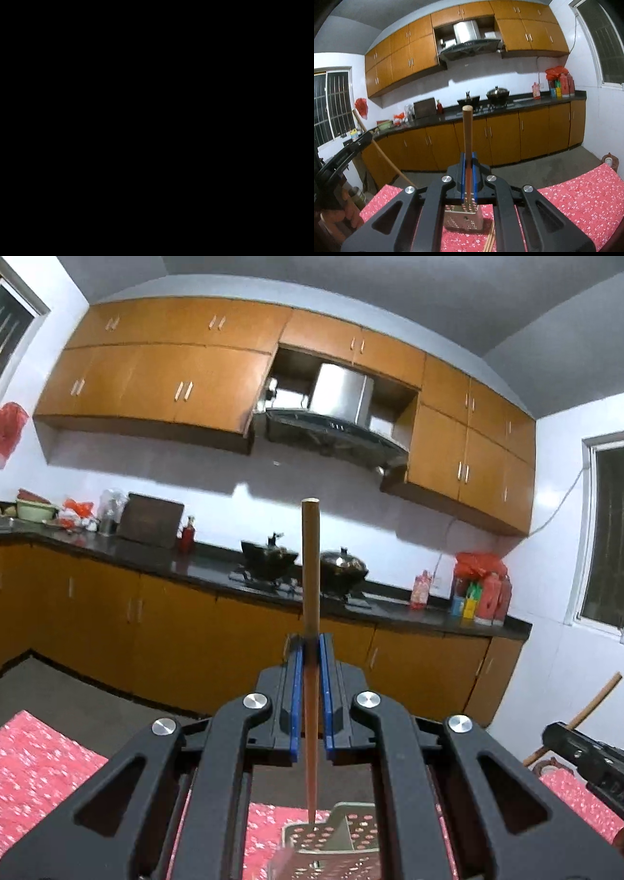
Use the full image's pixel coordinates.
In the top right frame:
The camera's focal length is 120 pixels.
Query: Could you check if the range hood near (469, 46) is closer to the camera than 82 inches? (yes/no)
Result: yes
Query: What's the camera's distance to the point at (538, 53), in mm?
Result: about 1303 millimeters
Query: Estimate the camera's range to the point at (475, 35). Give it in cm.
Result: about 127.7 centimeters
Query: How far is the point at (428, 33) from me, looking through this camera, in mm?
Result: about 1259 millimeters
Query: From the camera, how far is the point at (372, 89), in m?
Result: about 1.607 meters
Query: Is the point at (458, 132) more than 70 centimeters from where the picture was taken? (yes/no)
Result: yes
